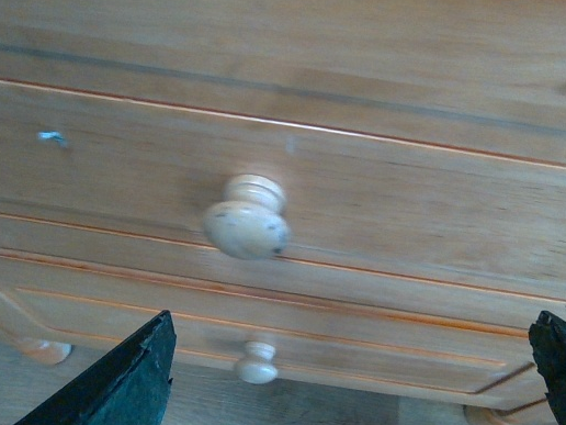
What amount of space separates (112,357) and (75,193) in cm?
8.8

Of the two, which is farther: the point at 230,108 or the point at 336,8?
the point at 230,108

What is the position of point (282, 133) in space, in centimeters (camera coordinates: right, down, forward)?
(0.0, -2.0, 11.3)

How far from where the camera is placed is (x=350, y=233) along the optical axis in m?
0.14

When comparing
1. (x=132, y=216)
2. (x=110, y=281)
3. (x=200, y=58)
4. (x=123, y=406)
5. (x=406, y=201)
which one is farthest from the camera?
(x=110, y=281)

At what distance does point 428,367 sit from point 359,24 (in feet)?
0.71

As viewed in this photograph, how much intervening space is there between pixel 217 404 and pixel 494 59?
1.309ft

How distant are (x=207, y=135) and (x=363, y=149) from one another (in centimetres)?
4.1

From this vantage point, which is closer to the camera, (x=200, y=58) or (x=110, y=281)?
(x=200, y=58)

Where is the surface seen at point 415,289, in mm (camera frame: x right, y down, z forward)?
(52, 31, 170)

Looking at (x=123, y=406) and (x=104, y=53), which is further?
(x=104, y=53)

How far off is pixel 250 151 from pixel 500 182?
0.07 metres

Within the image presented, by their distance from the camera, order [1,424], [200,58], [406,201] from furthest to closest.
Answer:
[1,424] > [406,201] > [200,58]

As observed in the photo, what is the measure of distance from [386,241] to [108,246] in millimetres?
113

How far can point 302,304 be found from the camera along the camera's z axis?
0.20 meters

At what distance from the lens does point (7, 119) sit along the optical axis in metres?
0.13

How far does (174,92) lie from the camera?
0.11 m

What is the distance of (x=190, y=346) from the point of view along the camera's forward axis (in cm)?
28.2

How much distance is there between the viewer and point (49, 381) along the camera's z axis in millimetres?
418

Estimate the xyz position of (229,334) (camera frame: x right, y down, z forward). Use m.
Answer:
(-0.030, 0.069, 0.249)

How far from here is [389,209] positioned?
0.13m

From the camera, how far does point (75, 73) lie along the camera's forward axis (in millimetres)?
109

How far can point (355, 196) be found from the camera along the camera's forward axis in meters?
0.13
